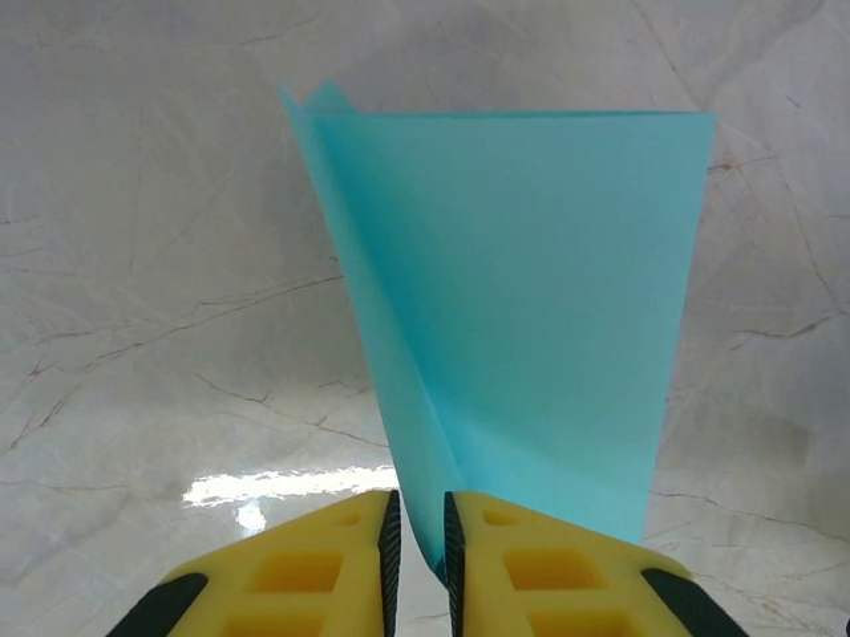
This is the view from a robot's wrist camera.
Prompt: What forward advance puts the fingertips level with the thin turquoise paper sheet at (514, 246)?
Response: Roughly 5.2 cm.

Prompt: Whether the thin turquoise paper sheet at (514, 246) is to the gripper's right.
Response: yes

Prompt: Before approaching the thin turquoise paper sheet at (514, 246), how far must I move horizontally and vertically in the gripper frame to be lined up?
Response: Right: 2.3 cm; up: 3.3 cm.

